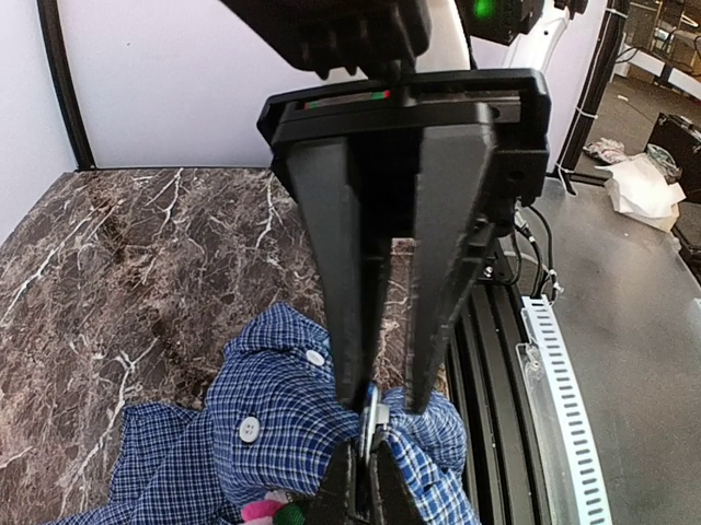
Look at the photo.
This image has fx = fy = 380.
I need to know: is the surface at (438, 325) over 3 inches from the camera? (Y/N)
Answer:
Y
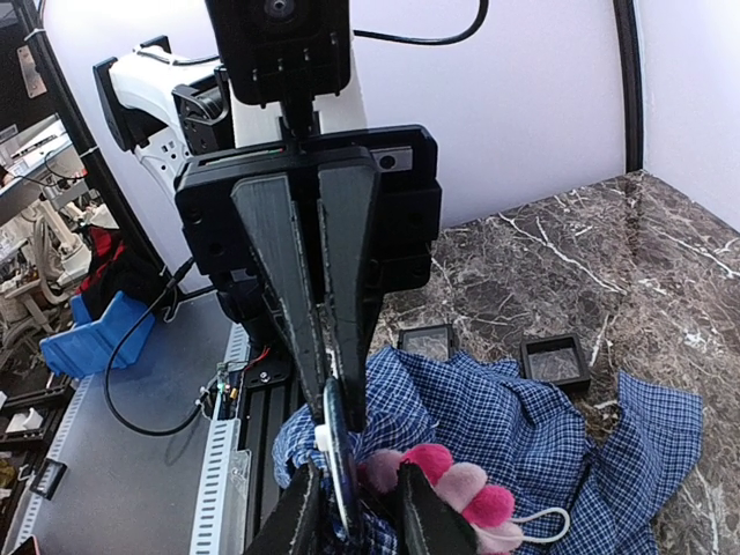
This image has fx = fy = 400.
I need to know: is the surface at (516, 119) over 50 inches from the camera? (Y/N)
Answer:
N
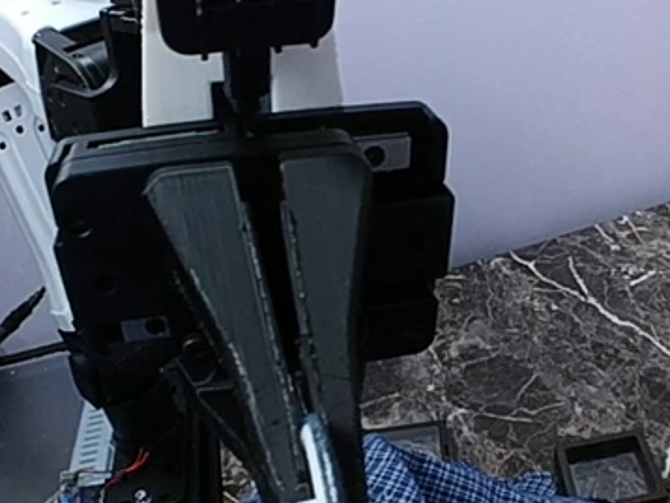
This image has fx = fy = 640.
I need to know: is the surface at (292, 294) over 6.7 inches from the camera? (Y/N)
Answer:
N
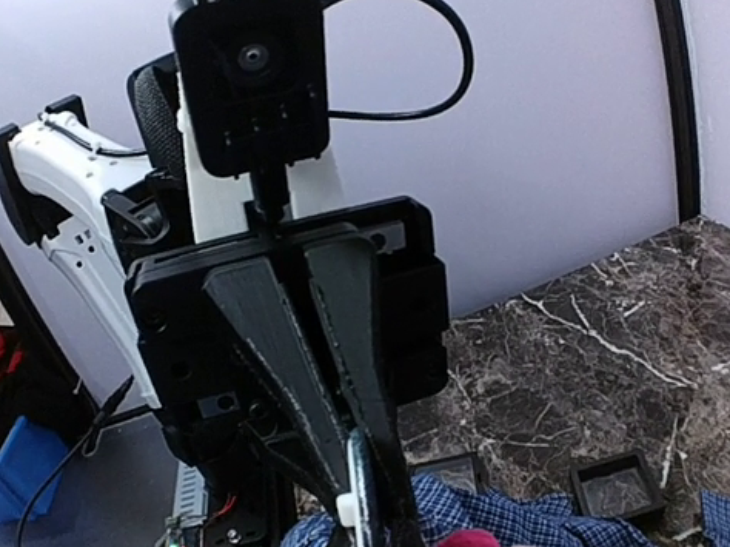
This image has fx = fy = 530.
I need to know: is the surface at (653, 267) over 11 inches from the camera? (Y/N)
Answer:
Y
